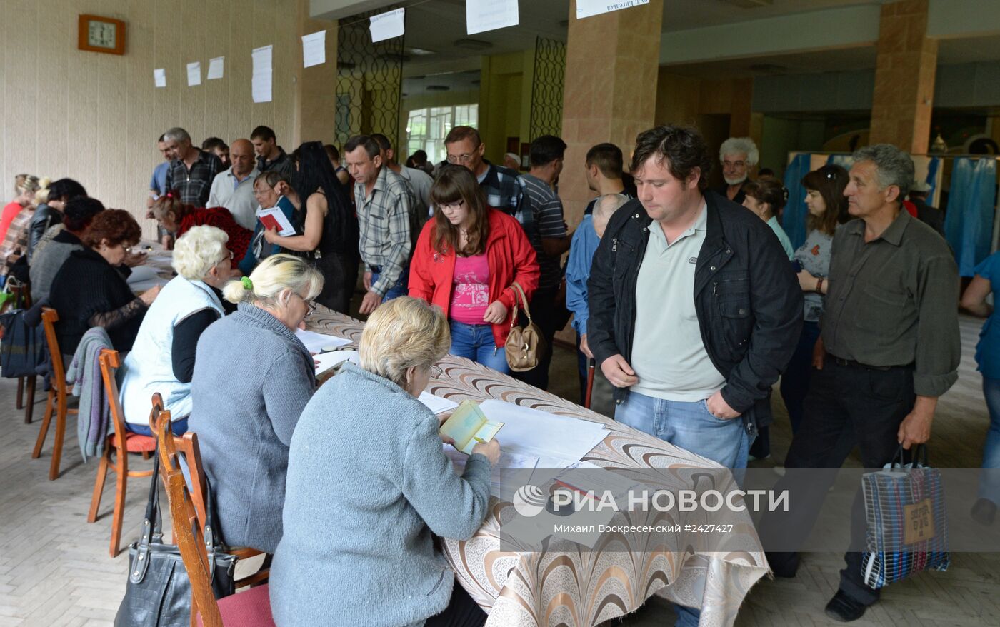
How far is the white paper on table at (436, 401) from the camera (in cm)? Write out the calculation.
Opposite edges: (419, 396), (454, 408)
Actual size ≈ 12.0 cm
Apparent size = √((454 - 419)² + (408 - 396)²) = 37 px
Focal length ≈ 780 px
Distance from the camera = focal length · actual size / apparent size = 780 · 12.0 / 37 = 253.0 cm
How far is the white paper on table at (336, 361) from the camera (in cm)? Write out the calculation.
Opposite edges: (314, 366), (357, 352)
Actual size ≈ 16.2 cm
Apparent size = √((357 - 314)² + (366 - 352)²) = 45 px
Distance from the camera = focal length · actual size / apparent size = 780 · 16.2 / 45 = 280.8 cm
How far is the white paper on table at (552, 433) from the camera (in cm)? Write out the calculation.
Opposite edges: (479, 404), (609, 434)
Actual size ≈ 37.9 cm
Apparent size = √((609 - 479)² + (434 - 404)²) = 133 px
Distance from the camera = focal length · actual size / apparent size = 780 · 37.9 / 133 = 222.3 cm
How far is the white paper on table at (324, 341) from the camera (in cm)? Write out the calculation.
Opposite edges: (295, 333), (351, 345)
Actual size ≈ 22.9 cm
Apparent size = √((351 - 295)² + (345 - 333)²) = 57 px
Distance from the camera = focal length · actual size / apparent size = 780 · 22.9 / 57 = 313.4 cm
